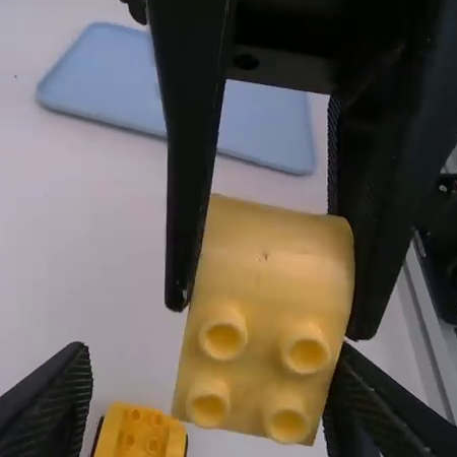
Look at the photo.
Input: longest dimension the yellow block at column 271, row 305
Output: 4.8 centimeters
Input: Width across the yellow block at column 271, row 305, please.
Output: 3.1 centimeters
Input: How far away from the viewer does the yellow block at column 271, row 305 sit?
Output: 7.7 centimeters
